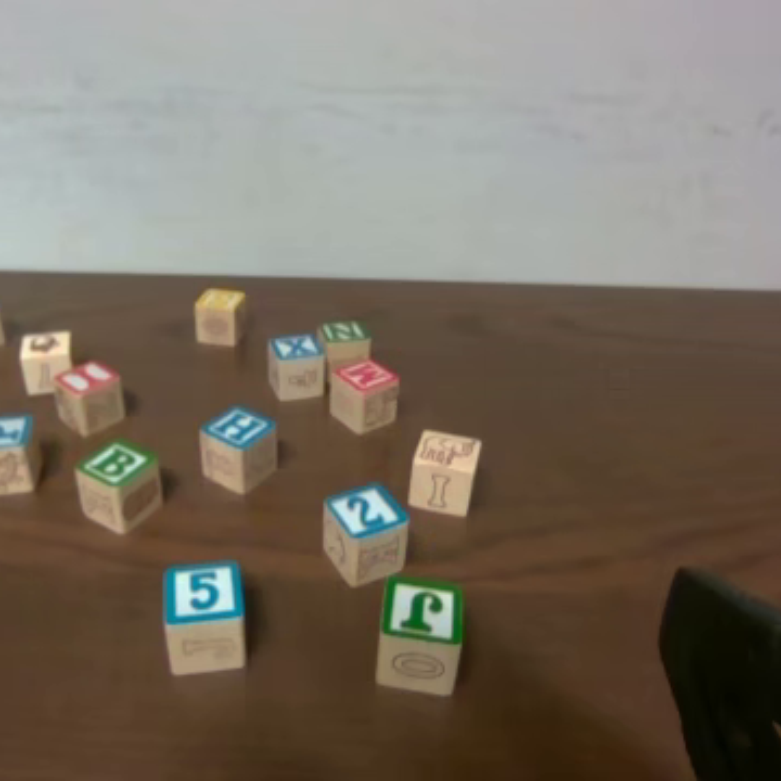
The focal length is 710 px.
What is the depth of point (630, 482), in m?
0.378
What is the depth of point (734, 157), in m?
0.535
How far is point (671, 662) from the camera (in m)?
0.093
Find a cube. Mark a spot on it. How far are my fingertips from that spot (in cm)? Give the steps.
Where the fingertips would meet: pixel (288, 645), depth: about 9.5 cm
Cube: pixel (202, 589), depth: about 27.7 cm
Ahead = object depth - fingertip depth = 27.7 - 9.5 = 18.2 cm
Right of the fingertips: about -3.4 cm
Down from the fingertips: about 4.5 cm
Distance = sqrt(ahead^2 + right^2 + down^2) = sqrt(18.2^2 + (-3.4)^2 + 4.5^2) = 19.1 cm
